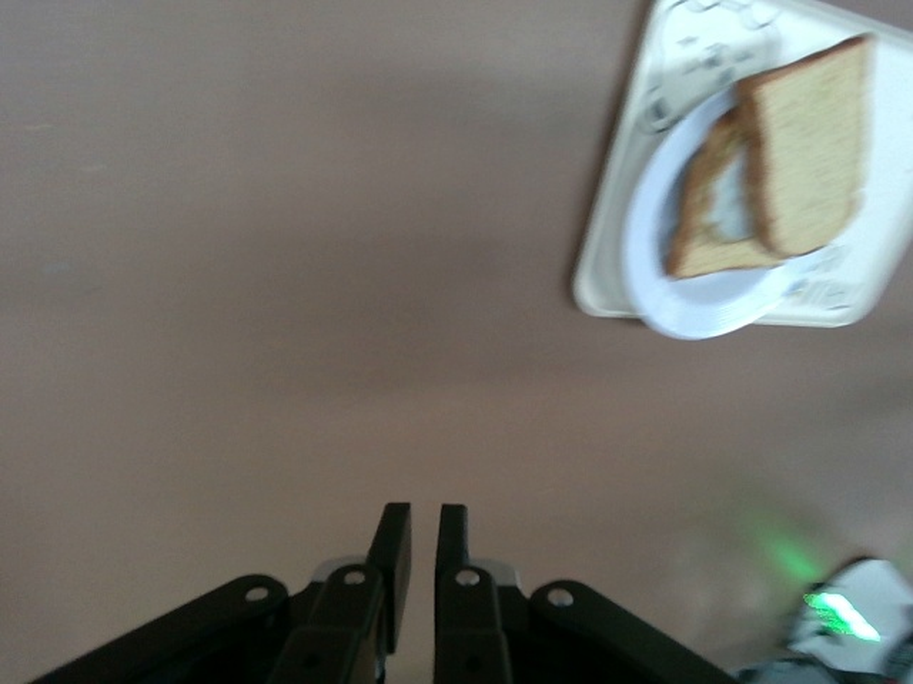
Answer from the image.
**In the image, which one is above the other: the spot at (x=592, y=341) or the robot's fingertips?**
the spot at (x=592, y=341)

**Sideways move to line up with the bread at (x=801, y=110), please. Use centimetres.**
25.3 cm right

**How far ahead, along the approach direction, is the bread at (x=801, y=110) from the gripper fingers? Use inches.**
9.7 in

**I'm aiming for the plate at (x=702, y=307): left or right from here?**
right

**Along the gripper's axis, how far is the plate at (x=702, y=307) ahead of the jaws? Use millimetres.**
358 mm

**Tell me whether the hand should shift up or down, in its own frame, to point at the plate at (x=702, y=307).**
up

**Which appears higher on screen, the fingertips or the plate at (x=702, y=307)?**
the plate at (x=702, y=307)

